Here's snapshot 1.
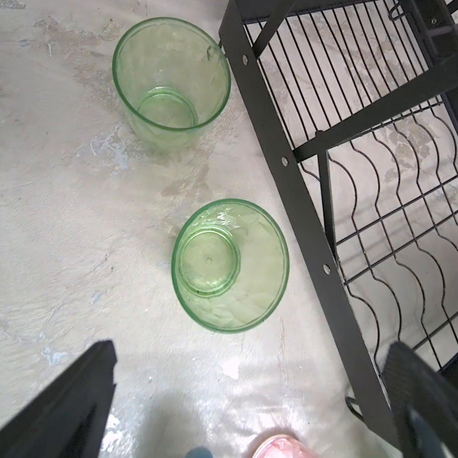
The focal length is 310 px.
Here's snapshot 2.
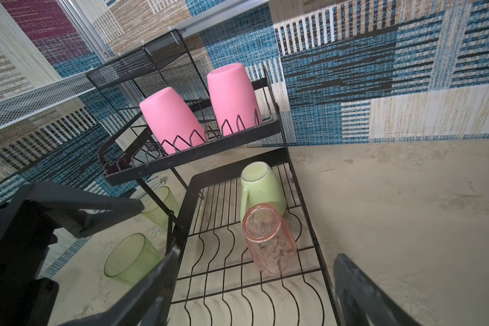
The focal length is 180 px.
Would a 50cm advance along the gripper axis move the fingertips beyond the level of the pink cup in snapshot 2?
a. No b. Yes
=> b.
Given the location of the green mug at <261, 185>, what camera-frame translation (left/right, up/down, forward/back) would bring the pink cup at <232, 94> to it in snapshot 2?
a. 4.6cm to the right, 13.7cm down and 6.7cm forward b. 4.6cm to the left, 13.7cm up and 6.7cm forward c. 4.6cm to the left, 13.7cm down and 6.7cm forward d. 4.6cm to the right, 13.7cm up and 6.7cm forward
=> a.
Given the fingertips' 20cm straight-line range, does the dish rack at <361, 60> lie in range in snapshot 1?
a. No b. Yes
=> a.
